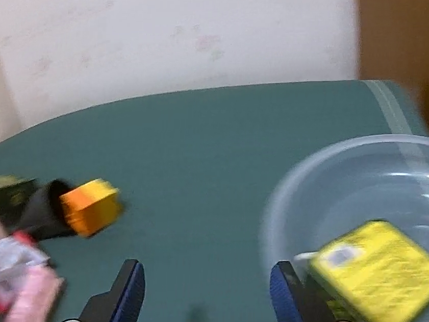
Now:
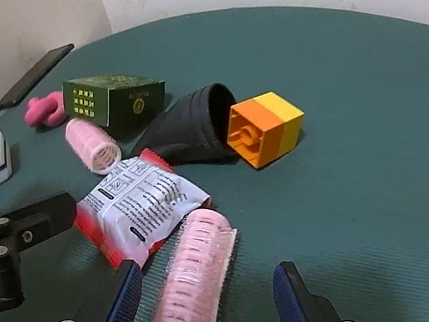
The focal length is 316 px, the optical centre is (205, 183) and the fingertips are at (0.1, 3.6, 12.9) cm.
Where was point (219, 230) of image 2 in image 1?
[46, 278]
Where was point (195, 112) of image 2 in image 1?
[41, 201]
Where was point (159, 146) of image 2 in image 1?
[25, 228]
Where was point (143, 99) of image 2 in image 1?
[20, 194]
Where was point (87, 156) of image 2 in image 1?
out of view
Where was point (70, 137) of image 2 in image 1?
out of view
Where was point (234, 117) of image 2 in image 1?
[65, 202]
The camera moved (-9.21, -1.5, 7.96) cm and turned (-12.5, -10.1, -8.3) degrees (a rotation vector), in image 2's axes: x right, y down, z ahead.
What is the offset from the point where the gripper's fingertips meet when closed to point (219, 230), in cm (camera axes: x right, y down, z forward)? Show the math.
Match in image 1: (46, 278)
Lens distortion: too large to triangulate
Estimated depth ~ 15.2 cm
Right of the camera = (x - centre x) * depth / focal length = (219 - 205) * 15.2 / 316 = 0.7 cm
Down from the camera = (y - centre y) * depth / focal length = (230 - 183) * 15.2 / 316 = 2.3 cm
Offset = (right, down, depth) - fingertips = (0.7, 2.3, 15.2) - (0.1, 3.6, 12.9) = (0.6, -1.3, 2.3) cm
Is that point where the fingertips would close? no
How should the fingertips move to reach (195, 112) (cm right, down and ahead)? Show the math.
Match in image 1: (41, 201)
Lens distortion: too large to triangulate
Estimated depth ~ 19.4 cm
Right of the camera = (x - centre x) * depth / focal length = (195 - 205) * 19.4 / 316 = -0.6 cm
Down from the camera = (y - centre y) * depth / focal length = (112 - 183) * 19.4 / 316 = -4.4 cm
Offset = (right, down, depth) - fingertips = (-0.6, -4.4, 19.4) - (0.1, 3.6, 12.9) = (-0.7, -8.0, 6.5) cm
Is that point where the fingertips would close? no
